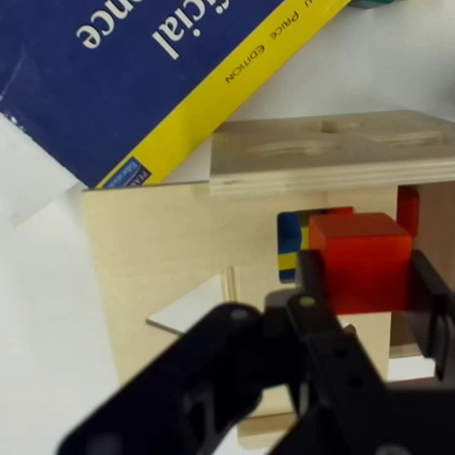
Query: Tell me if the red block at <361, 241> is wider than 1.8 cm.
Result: Yep
